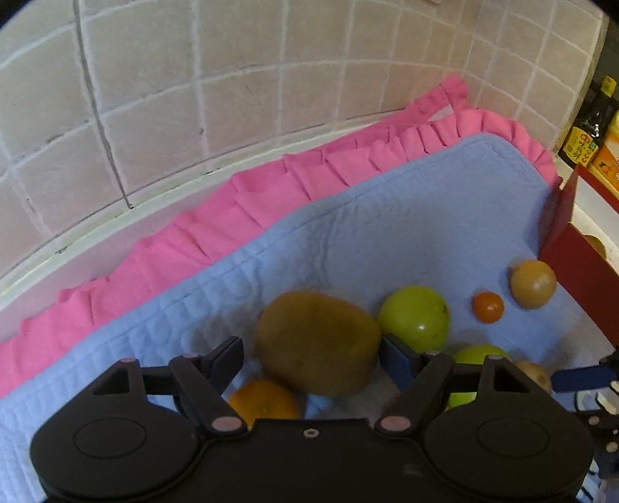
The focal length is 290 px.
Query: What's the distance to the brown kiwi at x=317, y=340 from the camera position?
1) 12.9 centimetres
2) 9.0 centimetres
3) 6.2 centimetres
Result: 1) 12.9 centimetres
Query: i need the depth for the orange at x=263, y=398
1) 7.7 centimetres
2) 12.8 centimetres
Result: 2) 12.8 centimetres
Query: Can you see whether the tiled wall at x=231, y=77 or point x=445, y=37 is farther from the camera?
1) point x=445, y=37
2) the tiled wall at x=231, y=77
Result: 1) point x=445, y=37
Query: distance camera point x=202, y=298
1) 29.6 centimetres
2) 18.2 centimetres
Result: 2) 18.2 centimetres
